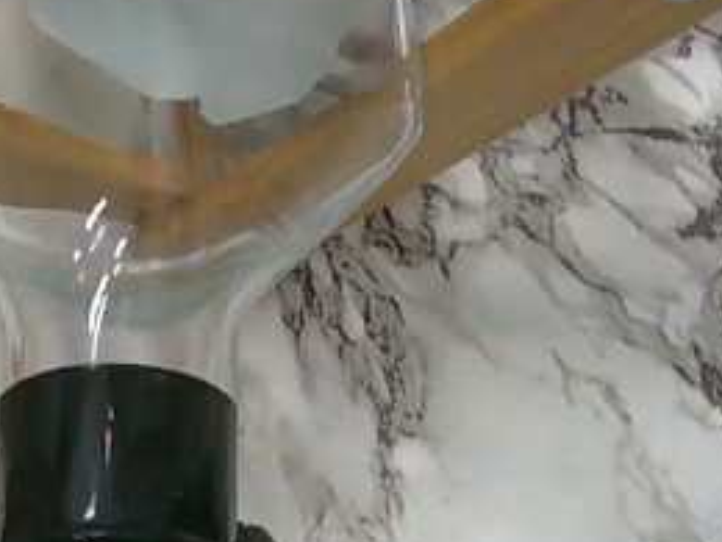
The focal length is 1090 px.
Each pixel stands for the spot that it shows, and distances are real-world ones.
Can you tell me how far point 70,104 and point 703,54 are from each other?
15.7 cm

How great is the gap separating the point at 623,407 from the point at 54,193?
0.409 ft

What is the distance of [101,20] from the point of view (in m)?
0.13

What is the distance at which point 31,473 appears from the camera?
122 millimetres

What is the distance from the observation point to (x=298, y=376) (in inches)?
8.69

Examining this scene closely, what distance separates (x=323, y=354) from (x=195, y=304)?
0.09 m

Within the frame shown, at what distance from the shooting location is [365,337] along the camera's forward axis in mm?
223

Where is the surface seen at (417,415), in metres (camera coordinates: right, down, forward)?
(0.011, 0.028, 0.216)

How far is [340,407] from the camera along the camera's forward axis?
21.7 cm

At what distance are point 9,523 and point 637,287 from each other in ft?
0.47

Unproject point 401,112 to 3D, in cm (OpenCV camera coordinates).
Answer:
(0.5, -2.1, 15.3)

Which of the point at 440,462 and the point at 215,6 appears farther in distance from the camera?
the point at 440,462

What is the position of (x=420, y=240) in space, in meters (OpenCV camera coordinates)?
(0.012, -0.006, 0.232)

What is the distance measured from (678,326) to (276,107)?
111mm

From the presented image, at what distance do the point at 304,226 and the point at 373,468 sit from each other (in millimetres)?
80

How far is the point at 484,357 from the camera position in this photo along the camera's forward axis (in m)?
0.22

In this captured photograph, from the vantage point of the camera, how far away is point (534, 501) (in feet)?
0.68

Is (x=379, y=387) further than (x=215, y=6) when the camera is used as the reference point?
Yes

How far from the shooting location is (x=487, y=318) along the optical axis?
0.22 meters

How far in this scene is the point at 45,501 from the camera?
120mm
